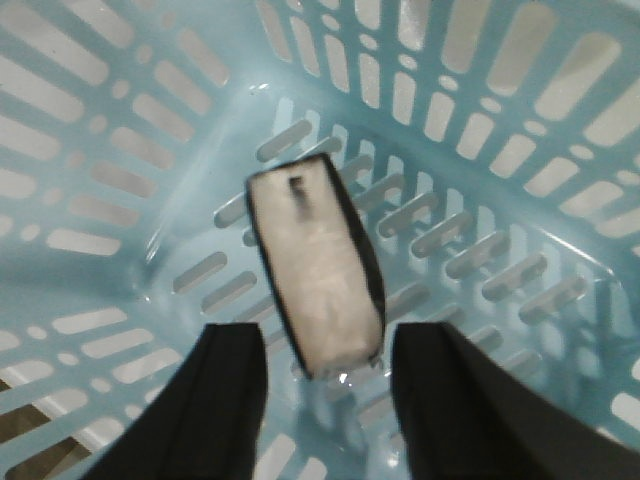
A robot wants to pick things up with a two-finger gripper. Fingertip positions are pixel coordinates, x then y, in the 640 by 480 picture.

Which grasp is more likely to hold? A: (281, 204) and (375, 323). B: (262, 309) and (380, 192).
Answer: B

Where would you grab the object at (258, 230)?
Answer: [[257, 290], [398, 232]]

